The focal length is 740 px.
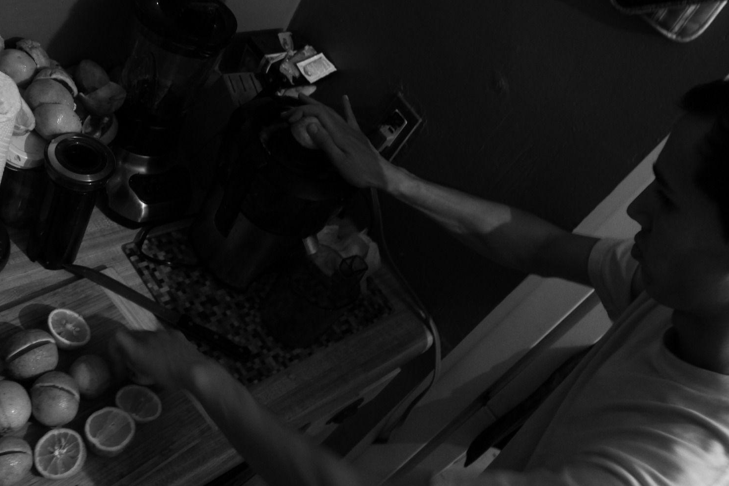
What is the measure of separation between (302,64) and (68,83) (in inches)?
19.0

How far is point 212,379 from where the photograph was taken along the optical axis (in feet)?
3.30

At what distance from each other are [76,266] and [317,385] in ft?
1.50

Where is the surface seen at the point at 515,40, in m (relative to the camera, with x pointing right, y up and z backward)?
(0.27, 0.36, -1.28)

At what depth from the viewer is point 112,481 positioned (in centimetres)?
104

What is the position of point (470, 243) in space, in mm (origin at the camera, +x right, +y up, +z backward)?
(199, 0, -1370)

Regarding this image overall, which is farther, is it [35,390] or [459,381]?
[459,381]

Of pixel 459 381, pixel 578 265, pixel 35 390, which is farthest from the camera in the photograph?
pixel 459 381

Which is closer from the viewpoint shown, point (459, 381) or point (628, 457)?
point (628, 457)

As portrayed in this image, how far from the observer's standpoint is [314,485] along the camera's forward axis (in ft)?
3.06

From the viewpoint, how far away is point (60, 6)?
1267 millimetres

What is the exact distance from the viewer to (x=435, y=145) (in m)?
1.46

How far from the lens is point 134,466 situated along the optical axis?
3.49 feet

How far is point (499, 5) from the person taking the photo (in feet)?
4.22

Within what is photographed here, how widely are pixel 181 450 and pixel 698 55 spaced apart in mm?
976

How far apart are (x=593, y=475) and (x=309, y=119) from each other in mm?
732

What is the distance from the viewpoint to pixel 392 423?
73.1 inches

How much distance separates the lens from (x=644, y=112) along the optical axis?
1.16 meters

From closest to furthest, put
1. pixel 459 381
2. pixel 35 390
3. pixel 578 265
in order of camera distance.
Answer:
pixel 35 390, pixel 578 265, pixel 459 381

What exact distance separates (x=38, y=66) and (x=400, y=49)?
657 millimetres

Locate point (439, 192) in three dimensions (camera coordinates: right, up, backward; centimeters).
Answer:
(14, 9, -136)

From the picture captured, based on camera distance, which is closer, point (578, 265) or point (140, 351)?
point (140, 351)

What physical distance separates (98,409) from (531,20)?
3.05ft
